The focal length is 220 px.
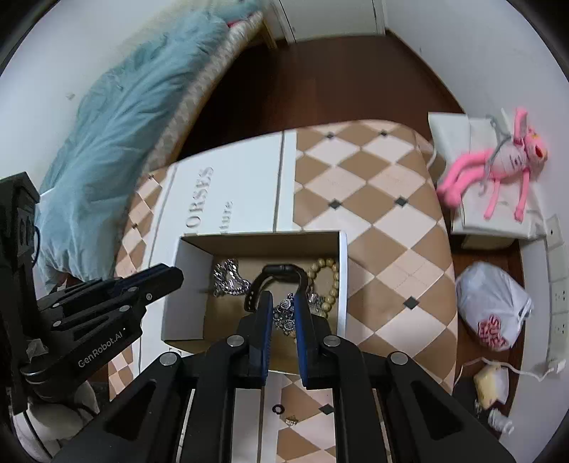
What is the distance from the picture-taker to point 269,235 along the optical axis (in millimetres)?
197

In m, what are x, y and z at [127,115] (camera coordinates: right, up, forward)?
(-0.398, 0.324, 0.385)

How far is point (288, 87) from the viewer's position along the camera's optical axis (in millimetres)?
1082

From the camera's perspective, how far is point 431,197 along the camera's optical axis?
0.729 ft

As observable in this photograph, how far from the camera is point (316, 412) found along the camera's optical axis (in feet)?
0.602

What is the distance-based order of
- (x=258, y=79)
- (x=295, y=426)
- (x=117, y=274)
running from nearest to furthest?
(x=295, y=426) → (x=117, y=274) → (x=258, y=79)

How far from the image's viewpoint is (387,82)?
899mm

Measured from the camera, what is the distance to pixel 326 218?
25.7 cm

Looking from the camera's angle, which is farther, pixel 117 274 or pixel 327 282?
pixel 117 274

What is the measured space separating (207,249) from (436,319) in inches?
10.81

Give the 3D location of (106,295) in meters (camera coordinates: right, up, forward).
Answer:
(-0.138, -0.041, 0.126)

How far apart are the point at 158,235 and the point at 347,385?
1.224 ft

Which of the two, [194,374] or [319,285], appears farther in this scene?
[319,285]

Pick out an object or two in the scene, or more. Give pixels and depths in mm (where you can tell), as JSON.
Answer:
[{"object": "small black ring", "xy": [276, 409]}, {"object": "wristband", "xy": [280, 270], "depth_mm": 217}, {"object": "beads", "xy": [328, 281], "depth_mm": 228}]

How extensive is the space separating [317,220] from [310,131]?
15.6 cm

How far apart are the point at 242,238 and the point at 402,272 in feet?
0.558

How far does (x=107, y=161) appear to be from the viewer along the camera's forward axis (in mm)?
339

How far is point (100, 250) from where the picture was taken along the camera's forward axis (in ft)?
1.070
